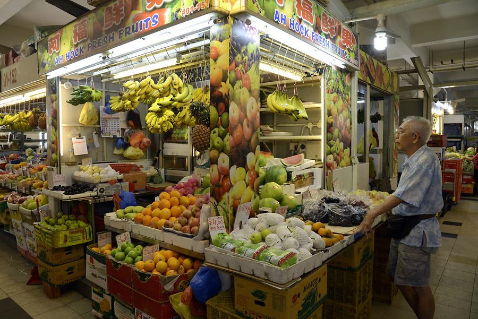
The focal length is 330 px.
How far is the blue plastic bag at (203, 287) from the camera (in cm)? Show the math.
Opposite edges: (217, 270), (194, 299)
Physical size ≈ 27.7 cm
Apparent size = √((217 - 194)² + (299 - 270)²) = 37 px
Distance = focal length × physical size / apparent size = 330 × 27.7 / 37 = 247.1 cm
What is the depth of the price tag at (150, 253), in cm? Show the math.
Opposite edges: (158, 244), (143, 260)
Physical size ≈ 19.9 cm
Apparent size = √((158 - 143)² + (260 - 244)²) = 22 px
Distance = focal length × physical size / apparent size = 330 × 19.9 / 22 = 298.5 cm
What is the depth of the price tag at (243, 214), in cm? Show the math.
Opposite edges: (246, 202), (238, 228)
Physical size ≈ 21.9 cm
Apparent size = √((246 - 238)² + (228 - 202)²) = 27 px
Distance = focal length × physical size / apparent size = 330 × 21.9 / 27 = 267.7 cm
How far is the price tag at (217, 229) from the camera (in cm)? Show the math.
Opposite edges: (209, 217), (213, 237)
Physical size ≈ 15.8 cm
Apparent size = √((213 - 209)² + (237 - 217)²) = 20 px
Distance = focal length × physical size / apparent size = 330 × 15.8 / 20 = 260.7 cm
